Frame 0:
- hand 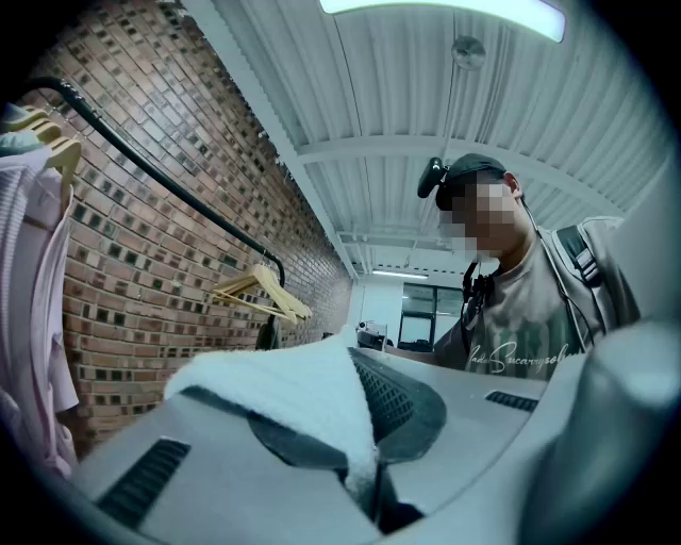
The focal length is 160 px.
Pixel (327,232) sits 2.30 m from the camera.
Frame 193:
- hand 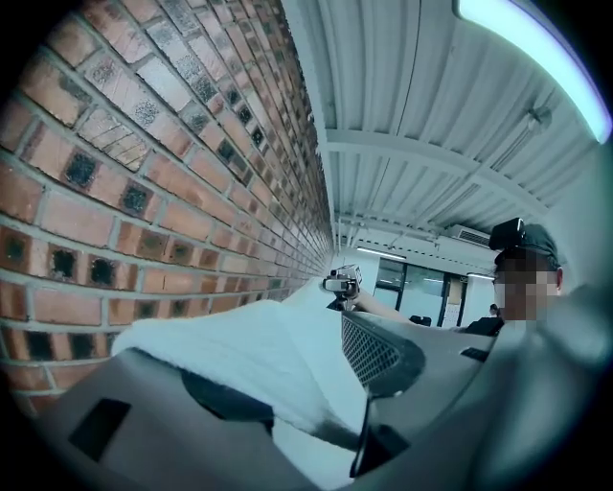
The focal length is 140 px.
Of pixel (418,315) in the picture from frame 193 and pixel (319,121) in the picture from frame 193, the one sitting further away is pixel (418,315) in the picture from frame 193.
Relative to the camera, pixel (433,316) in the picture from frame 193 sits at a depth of 3.55 m.
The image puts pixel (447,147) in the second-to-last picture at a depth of 0.94 m.
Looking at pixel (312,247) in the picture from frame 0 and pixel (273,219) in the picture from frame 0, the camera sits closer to pixel (273,219) in the picture from frame 0.
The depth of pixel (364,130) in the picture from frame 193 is 1.05 m.
